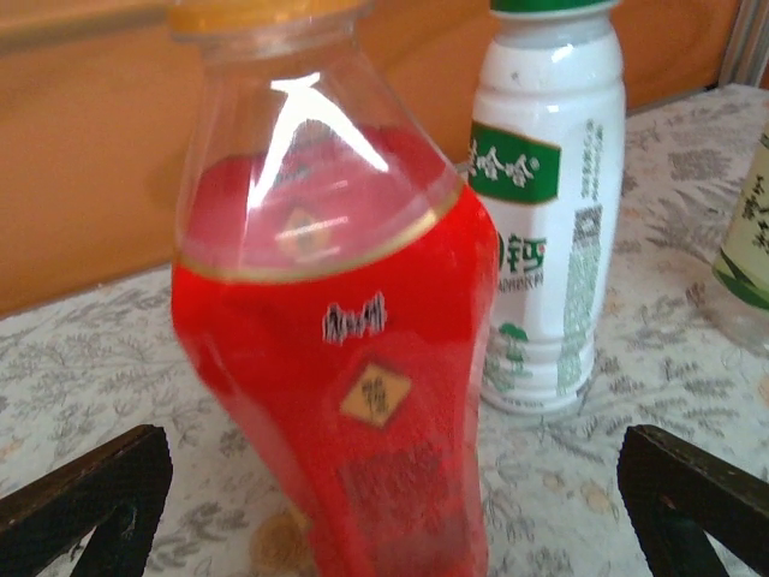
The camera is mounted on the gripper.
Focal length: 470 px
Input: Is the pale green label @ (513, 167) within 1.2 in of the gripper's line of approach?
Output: Nope
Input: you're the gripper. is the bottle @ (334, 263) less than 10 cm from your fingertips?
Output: Yep
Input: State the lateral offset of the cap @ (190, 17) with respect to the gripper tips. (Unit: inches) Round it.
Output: 1 in left
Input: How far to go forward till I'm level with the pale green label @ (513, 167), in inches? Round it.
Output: 4 in
